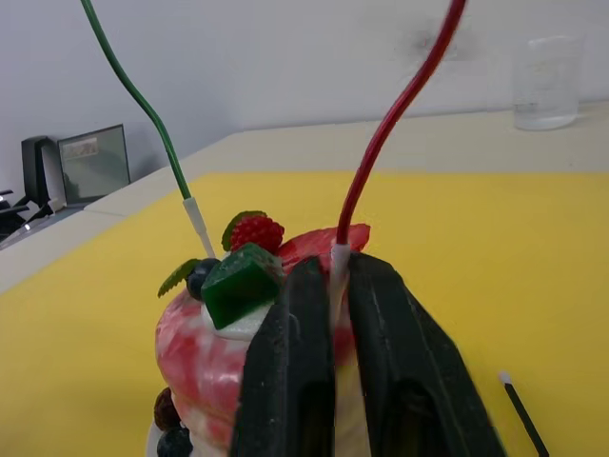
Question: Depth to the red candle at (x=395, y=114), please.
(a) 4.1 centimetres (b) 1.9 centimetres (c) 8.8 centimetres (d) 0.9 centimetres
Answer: c

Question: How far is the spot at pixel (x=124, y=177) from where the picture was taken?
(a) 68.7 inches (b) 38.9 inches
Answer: b

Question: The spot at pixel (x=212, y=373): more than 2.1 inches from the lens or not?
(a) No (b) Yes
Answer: b

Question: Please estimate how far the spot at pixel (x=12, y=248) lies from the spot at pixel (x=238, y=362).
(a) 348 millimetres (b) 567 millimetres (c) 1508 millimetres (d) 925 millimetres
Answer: b

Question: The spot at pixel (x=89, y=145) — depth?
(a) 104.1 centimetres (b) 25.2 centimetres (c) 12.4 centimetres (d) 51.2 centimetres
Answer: a

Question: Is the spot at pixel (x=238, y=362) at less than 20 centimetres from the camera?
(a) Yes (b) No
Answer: a

